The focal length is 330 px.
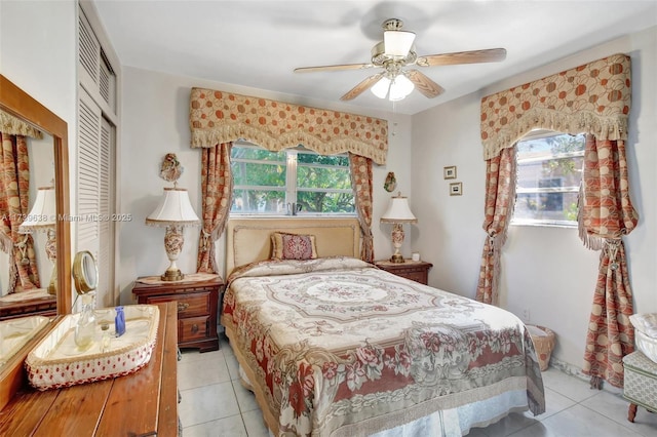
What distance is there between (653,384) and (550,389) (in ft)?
2.17

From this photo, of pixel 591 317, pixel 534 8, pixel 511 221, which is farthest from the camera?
pixel 511 221

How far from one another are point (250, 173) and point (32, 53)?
2.46 m

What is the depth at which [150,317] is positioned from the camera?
158cm

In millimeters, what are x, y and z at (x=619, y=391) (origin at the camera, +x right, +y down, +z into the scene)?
(2113, 1256, 2393)

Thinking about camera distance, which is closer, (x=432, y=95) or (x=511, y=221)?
(x=432, y=95)

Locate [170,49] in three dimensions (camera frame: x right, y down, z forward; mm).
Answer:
(-1305, -1398, 2729)

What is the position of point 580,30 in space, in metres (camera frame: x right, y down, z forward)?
(1.79, -1.34, 2.34)

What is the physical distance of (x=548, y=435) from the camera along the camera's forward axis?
6.34 feet

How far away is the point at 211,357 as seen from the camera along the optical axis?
2.91 meters

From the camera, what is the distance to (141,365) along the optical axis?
117 centimetres

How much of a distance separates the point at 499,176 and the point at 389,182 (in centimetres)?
140

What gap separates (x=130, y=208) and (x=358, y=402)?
8.92 feet

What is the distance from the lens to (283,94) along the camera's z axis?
372 cm

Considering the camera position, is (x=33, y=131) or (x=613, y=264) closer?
(x=33, y=131)

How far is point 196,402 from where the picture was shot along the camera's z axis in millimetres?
2244

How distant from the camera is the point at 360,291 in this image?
101 inches

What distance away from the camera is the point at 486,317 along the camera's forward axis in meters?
2.00

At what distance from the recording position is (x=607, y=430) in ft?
6.57

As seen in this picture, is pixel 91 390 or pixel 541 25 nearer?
pixel 91 390

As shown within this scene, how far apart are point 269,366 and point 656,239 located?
2687 millimetres

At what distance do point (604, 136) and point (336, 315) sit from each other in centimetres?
234

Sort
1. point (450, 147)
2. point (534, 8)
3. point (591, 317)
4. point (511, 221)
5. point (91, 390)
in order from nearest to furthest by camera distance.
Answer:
point (91, 390), point (534, 8), point (591, 317), point (511, 221), point (450, 147)
